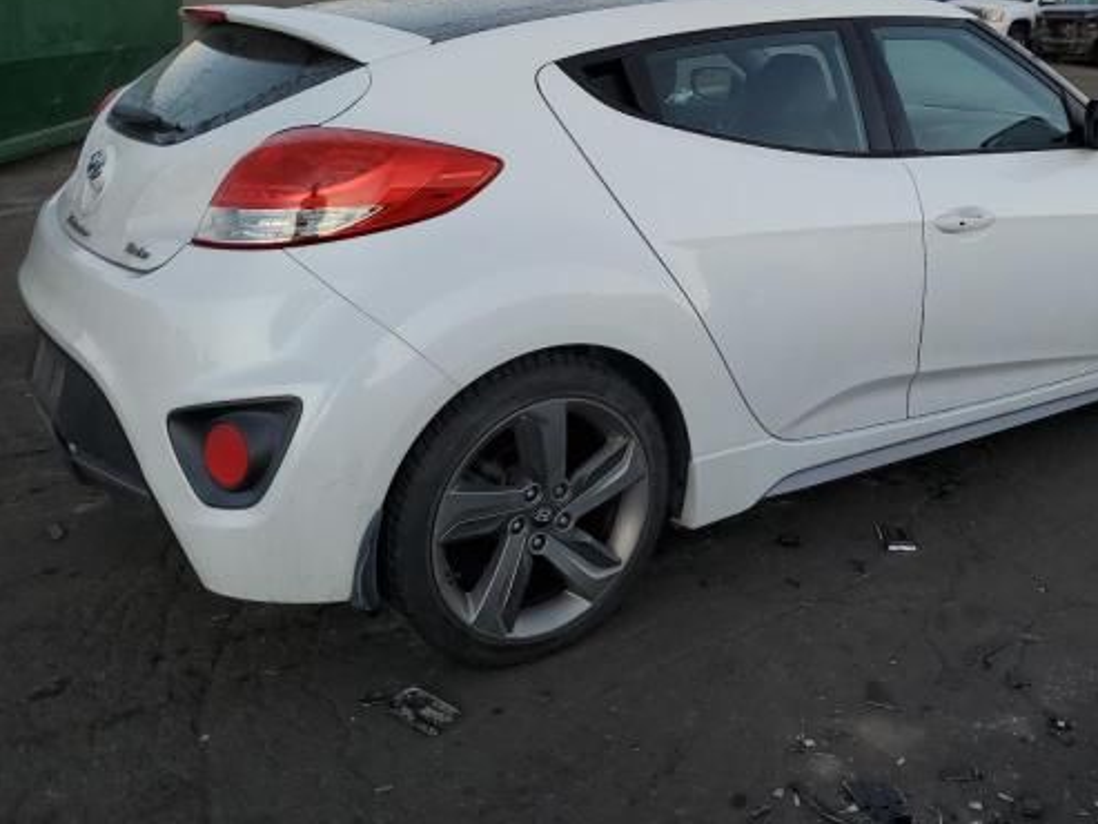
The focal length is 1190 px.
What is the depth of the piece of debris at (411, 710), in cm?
270.8
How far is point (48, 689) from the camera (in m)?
2.715
